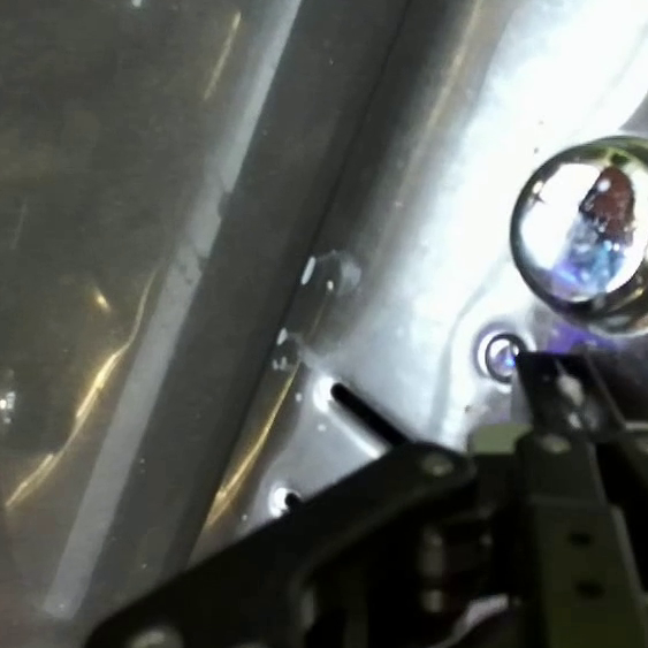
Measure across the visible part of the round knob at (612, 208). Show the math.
True span: about 3.7 cm
Edges: (612, 139), (612, 332)
Span in pixels = 332 - 139 = 193 px
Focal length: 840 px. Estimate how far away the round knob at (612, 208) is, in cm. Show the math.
Distance from the camera = focal length * true span / span in pixels = 840 * 3.7 / 193 = 16.1 cm
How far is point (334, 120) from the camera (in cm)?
23.3
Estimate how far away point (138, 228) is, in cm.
22.0
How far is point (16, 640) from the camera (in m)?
0.264
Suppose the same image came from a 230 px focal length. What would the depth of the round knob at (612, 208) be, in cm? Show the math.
Distance from the camera = focal length * true span / span in pixels = 230 * 3.7 / 193 = 4.4 cm
